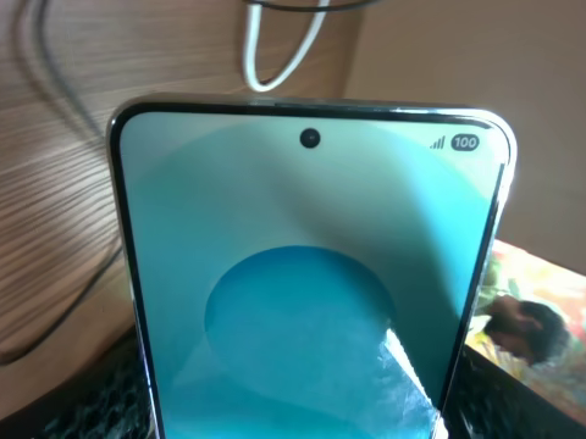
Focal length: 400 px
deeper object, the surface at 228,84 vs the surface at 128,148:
surface at 228,84
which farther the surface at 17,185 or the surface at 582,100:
surface at 582,100
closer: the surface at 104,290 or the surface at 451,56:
surface at 104,290
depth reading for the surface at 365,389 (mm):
92
